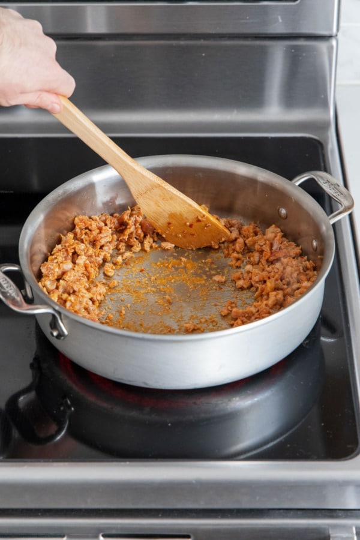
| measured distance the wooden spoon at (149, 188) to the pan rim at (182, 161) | 61 mm |
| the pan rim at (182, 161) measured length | 278 mm |
